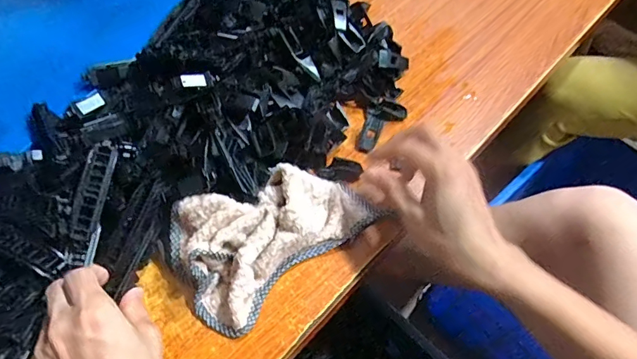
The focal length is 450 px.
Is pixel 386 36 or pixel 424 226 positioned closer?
pixel 424 226

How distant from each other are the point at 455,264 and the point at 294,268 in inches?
5.06

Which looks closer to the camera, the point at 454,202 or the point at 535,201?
the point at 454,202

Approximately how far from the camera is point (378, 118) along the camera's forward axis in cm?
45.5

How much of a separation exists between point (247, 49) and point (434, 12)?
25.6cm

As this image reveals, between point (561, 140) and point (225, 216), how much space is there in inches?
24.26

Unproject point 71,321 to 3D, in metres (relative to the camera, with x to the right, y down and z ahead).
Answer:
(-0.145, 0.083, 0.265)

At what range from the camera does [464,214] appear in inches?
12.23

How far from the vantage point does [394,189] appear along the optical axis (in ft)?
1.119

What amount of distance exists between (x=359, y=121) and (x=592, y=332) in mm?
262

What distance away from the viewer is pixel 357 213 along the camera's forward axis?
39.4 centimetres

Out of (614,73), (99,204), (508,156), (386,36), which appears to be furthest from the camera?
(508,156)

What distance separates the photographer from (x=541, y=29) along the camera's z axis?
549 millimetres

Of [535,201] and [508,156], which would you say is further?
[508,156]

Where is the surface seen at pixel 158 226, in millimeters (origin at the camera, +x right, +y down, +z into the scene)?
(-128, 38, 360)

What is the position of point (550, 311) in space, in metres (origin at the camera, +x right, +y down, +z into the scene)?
(0.155, 0.088, 0.304)

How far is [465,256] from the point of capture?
309 mm

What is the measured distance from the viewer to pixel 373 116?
456 millimetres

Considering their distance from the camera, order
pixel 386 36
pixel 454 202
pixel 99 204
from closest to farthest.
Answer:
1. pixel 454 202
2. pixel 99 204
3. pixel 386 36

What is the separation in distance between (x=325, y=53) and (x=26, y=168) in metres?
0.289

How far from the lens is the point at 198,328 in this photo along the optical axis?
339 mm

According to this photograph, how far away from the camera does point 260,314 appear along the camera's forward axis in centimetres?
34.6

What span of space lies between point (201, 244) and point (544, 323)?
0.816ft
